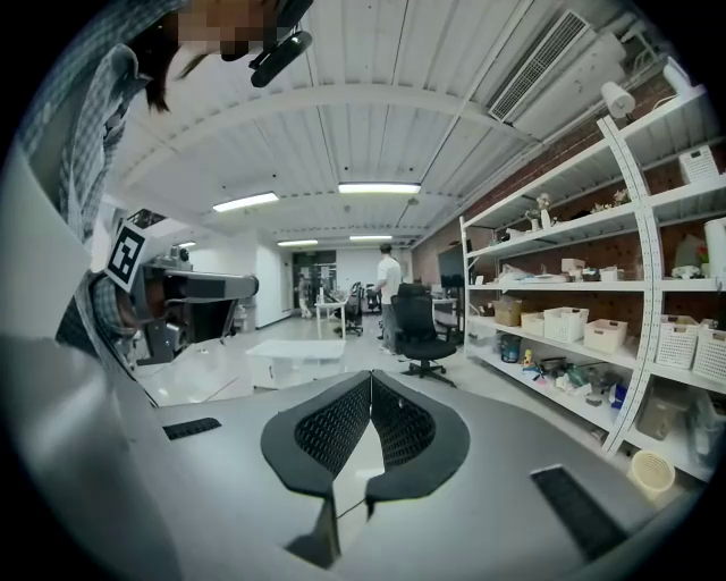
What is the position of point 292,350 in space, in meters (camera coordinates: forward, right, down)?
(1.646, -0.819, 0.597)

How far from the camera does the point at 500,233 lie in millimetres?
2051

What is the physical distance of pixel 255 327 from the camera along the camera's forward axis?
4112 mm

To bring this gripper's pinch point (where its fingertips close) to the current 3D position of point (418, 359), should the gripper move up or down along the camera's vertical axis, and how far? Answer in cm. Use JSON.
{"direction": "down", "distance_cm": 53.4}

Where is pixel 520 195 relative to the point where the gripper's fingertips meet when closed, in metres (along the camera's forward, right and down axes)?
(1.025, 1.343, -0.924)

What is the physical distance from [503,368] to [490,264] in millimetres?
1583

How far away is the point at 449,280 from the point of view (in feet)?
9.73

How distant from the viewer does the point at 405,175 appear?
96.16 inches

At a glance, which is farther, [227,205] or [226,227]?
[226,227]

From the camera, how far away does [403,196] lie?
315.4 cm

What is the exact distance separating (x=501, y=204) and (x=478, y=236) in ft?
4.43

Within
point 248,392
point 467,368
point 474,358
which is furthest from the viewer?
point 474,358

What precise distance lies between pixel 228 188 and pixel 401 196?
3.21 metres

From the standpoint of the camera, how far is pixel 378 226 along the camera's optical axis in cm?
478.8

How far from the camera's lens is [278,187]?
8.317 feet

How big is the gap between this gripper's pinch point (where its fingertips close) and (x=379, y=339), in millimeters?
3342

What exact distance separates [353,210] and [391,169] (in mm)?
1596

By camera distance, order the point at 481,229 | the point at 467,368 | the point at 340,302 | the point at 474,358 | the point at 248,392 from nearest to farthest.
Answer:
the point at 248,392 → the point at 467,368 → the point at 474,358 → the point at 481,229 → the point at 340,302

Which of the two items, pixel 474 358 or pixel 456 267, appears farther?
pixel 456 267

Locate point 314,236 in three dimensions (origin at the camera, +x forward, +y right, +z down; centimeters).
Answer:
(492.6, -170.2, -169.6)

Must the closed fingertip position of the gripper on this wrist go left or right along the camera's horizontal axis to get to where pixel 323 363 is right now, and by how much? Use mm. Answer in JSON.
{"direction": "left", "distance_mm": 439}

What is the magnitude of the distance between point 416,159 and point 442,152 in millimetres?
378

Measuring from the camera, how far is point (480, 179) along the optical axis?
7.731 ft

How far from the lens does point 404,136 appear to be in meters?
1.64

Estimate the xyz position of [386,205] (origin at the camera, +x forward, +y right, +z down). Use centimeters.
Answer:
(355.4, 33.4, -191.5)

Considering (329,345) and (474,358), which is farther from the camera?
(474,358)

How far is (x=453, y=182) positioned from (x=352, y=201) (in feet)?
6.46
